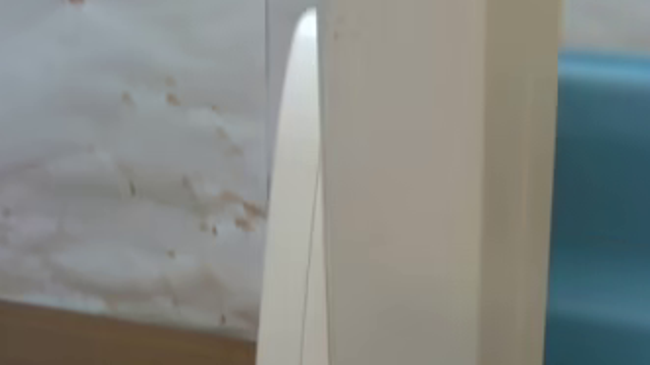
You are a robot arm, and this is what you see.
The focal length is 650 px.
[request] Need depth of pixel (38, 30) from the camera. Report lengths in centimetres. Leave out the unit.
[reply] 49.9
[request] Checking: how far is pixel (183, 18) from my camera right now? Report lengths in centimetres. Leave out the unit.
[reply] 45.7
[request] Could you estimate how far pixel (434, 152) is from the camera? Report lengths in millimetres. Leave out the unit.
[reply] 59
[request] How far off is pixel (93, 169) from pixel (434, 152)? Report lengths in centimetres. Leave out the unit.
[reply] 49.0
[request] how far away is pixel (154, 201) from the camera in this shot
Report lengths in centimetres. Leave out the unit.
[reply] 50.4
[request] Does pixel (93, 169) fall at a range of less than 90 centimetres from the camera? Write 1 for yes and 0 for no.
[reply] 1
